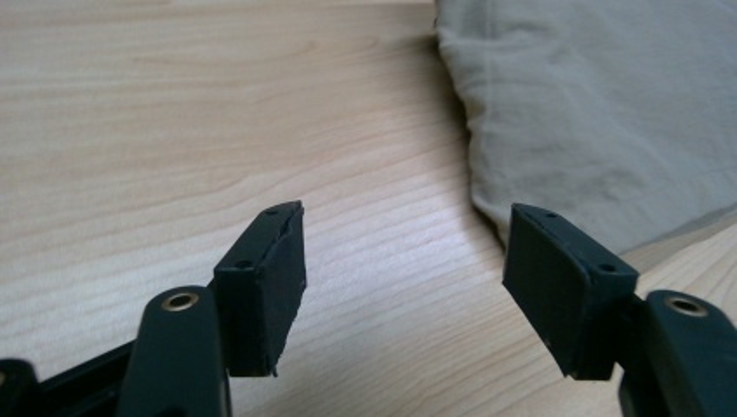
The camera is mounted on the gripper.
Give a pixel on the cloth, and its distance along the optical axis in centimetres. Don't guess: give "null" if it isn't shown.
600,112, 17.3 cm
